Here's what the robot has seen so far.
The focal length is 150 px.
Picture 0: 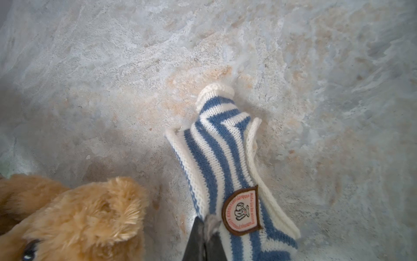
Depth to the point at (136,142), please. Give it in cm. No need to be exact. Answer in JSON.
{"value_cm": 21}

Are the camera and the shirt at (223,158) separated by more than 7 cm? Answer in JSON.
{"value": true}

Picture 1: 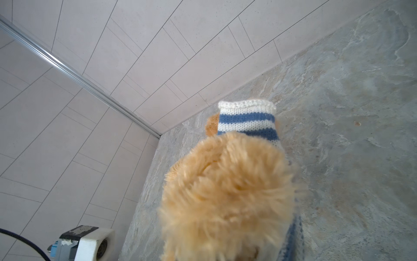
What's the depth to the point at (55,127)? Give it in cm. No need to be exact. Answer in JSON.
{"value_cm": 60}

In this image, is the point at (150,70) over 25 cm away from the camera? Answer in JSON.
{"value": true}

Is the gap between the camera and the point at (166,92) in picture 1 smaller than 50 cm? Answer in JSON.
{"value": false}

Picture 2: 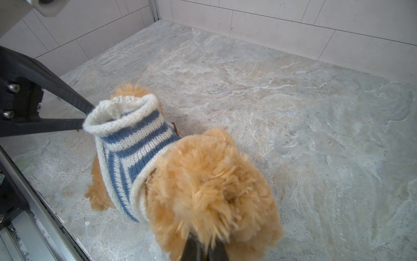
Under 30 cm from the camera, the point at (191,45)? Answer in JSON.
{"value": false}

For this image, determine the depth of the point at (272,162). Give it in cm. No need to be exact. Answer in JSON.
{"value_cm": 30}

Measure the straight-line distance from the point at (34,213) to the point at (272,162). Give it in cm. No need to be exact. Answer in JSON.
{"value_cm": 46}

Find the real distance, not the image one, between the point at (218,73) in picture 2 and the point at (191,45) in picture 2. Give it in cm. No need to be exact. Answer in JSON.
{"value_cm": 19}

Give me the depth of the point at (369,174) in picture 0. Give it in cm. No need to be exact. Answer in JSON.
{"value_cm": 14}

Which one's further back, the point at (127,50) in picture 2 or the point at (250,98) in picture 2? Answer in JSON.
{"value": "point at (127,50) in picture 2"}

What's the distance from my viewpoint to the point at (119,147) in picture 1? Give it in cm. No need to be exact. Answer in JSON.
{"value_cm": 76}

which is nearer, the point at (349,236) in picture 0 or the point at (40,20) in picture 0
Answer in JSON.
{"value": "point at (349,236) in picture 0"}

